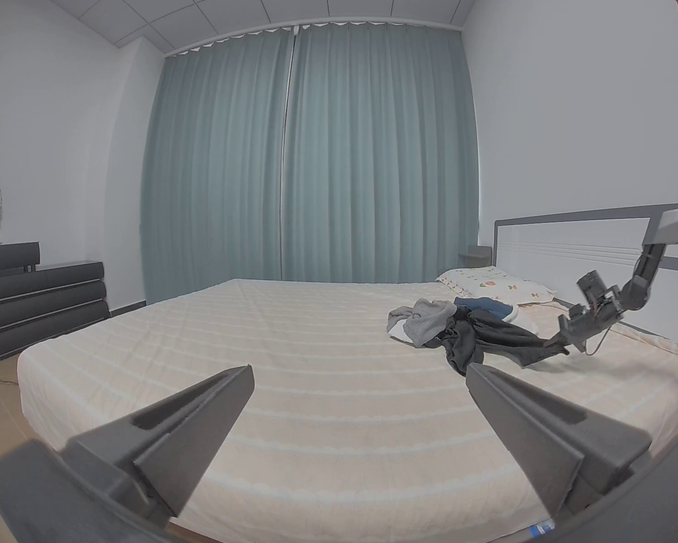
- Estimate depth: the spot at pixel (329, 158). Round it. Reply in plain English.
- The camera sees the spot at pixel (329, 158) at a depth of 1.8 metres.
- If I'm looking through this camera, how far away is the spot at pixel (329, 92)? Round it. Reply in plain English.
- The estimated depth of the spot at pixel (329, 92) from the camera is 1.7 metres.
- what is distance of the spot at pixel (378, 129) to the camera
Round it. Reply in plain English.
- Judging by eye, the spot at pixel (378, 129) is 1.7 metres from the camera.
